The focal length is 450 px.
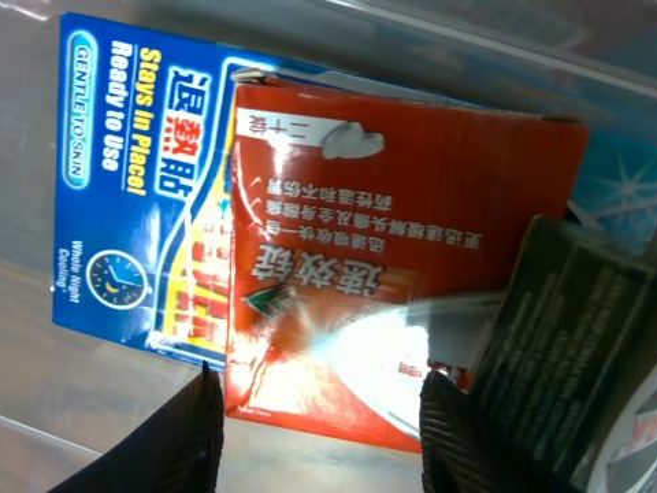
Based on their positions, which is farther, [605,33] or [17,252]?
[17,252]

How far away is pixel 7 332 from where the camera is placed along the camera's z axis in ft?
0.636

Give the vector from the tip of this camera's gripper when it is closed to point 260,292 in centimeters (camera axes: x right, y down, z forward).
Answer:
(-1.5, -2.3, 1.6)

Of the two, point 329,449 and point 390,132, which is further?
point 329,449

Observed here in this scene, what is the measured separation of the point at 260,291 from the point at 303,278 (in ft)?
0.037

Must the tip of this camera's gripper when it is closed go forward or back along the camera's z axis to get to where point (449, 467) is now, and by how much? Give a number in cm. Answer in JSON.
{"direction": "back", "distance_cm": 2.0}

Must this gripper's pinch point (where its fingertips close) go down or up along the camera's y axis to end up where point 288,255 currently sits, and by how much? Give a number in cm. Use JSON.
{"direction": "up", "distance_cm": 3.2}

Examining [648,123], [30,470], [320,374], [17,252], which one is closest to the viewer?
[320,374]

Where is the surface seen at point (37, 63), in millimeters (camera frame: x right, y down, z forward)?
(-107, -67, 159)

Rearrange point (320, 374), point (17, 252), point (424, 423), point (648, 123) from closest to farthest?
point (424, 423), point (320, 374), point (648, 123), point (17, 252)

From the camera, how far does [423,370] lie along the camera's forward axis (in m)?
0.111

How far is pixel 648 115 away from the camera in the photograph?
0.137 meters

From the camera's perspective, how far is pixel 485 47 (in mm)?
138

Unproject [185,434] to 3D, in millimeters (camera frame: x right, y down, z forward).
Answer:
(-23, 30, 70)

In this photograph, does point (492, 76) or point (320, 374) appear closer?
point (320, 374)

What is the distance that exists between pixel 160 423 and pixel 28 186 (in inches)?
5.88

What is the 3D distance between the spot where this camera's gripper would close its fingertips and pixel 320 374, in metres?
0.020

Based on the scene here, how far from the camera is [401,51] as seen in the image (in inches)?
5.57

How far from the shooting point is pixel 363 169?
10.2 cm

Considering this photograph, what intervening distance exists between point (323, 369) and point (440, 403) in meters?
0.039

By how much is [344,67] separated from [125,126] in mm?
71

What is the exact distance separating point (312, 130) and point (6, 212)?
150 millimetres

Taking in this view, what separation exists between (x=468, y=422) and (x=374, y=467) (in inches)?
5.13

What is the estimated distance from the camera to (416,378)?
11.1 centimetres

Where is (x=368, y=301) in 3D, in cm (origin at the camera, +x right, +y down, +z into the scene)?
(1.0, 1.4, 11.0)

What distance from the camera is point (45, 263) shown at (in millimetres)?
182

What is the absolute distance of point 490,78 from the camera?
0.459 ft
